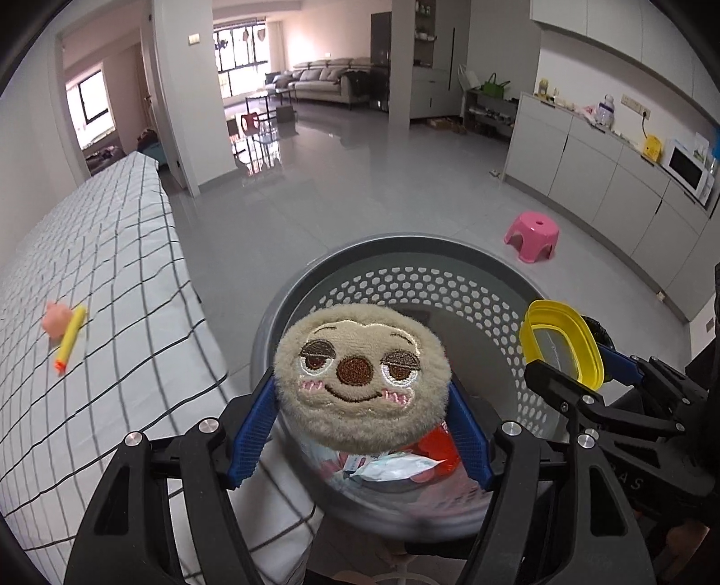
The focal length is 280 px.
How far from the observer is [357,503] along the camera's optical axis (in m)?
0.12

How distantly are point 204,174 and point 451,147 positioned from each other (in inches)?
93.13

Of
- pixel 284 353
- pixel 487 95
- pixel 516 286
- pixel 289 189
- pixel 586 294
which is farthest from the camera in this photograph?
pixel 487 95

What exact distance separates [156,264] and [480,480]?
11.49 inches

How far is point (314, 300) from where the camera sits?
24.9 centimetres

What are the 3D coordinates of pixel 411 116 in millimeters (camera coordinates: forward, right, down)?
(2844, 619, -2146)

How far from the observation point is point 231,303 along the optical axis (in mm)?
1140

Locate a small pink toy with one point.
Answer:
(55, 317)

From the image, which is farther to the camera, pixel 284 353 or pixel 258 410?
pixel 284 353

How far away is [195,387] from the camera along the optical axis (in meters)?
0.14

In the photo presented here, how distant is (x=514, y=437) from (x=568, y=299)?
1.52 metres

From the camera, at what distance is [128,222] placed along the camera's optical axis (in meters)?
0.27

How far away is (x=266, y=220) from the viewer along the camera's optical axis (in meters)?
1.56

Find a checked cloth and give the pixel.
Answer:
(112, 288)

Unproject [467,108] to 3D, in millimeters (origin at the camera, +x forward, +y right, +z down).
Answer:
(3009, 1474, -2562)

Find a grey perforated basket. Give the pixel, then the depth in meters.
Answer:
(405, 279), 0.301 meters

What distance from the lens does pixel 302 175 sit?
1.98m

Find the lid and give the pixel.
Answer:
(541,322)

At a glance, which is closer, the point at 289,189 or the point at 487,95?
the point at 289,189

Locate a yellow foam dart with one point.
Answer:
(70, 338)

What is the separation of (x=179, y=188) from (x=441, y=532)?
9.158 ft

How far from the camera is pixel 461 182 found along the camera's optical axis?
6.356 ft
